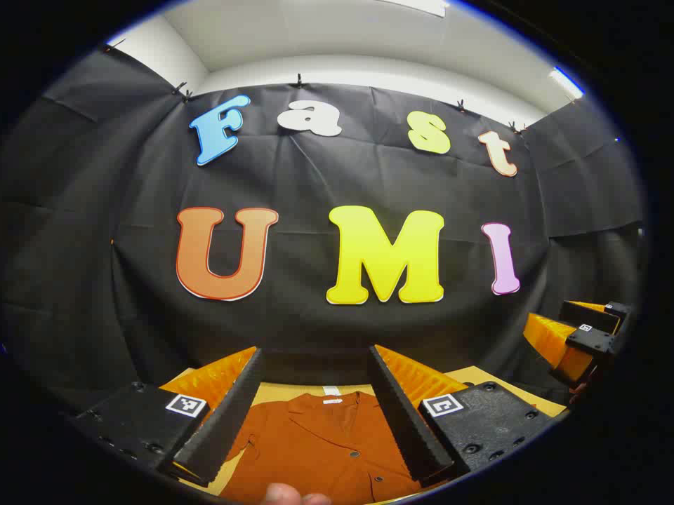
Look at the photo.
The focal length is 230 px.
Can you tell how far point x=361, y=106 is from the camera in millimeters?
528
So is point x=501, y=294 further from the camera than 300 millimeters, would you say? Answer yes or no.
Yes.
I'd like to know the distance between point x=220, y=352 and point x=362, y=137. (Unit: millimeters)
789
Checking: how far is point x=196, y=245 from my camera right now in millimeters?
500
i need the depth for point x=344, y=318
(Unit: millimeters)
548
